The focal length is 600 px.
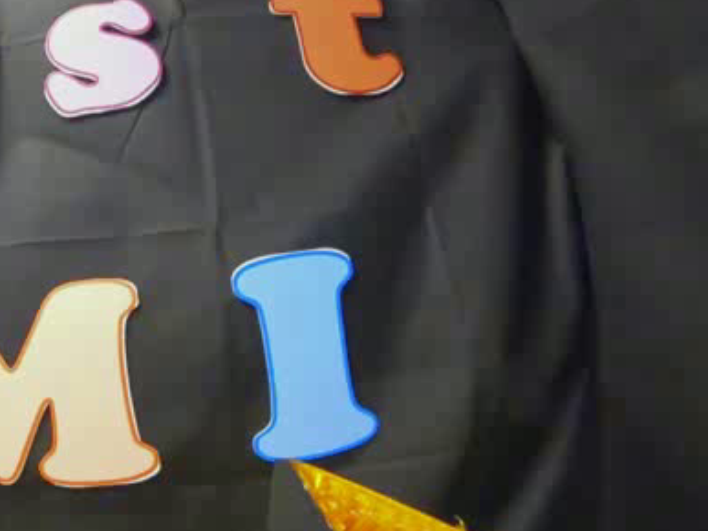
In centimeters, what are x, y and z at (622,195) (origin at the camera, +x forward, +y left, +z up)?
(91.7, -47.2, 11.7)

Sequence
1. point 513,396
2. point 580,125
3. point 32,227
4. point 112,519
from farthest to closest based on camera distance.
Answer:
point 580,125 > point 513,396 > point 32,227 > point 112,519

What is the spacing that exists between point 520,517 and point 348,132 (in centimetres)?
76.3

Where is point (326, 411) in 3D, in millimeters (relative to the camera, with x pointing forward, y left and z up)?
(798, 28, -227)

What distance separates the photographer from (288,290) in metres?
0.842

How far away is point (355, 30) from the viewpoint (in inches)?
41.01

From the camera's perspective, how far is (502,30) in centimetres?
111.8

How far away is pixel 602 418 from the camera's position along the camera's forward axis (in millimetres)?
915

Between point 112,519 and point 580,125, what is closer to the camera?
point 112,519

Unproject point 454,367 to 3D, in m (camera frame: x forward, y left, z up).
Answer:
(0.867, -0.159, -0.169)

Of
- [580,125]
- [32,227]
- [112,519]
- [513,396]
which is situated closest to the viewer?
[112,519]

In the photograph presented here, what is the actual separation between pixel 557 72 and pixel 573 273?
1.360ft

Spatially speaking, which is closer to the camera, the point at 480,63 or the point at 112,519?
the point at 112,519

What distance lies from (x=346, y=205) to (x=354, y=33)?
0.404 meters

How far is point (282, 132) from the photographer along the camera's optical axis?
0.936 meters

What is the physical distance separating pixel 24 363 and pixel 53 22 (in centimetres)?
71.6

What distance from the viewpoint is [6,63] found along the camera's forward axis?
33.31 inches

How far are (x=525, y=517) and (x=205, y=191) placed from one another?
2.580 feet

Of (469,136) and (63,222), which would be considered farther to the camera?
(469,136)

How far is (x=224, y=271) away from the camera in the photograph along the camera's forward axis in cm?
83.1

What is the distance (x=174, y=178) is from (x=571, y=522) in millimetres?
931

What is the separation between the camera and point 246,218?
2.853 feet

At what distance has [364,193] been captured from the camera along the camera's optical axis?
0.926 meters
